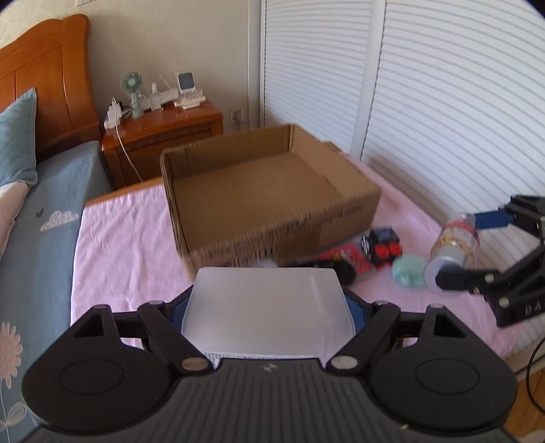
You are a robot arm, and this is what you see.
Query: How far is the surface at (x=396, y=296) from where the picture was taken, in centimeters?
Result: Roughly 27.8 centimetres
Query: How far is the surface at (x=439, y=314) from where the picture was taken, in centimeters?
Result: Roughly 7.9 centimetres
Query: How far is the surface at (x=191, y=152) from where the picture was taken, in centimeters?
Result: Roughly 41.1 centimetres
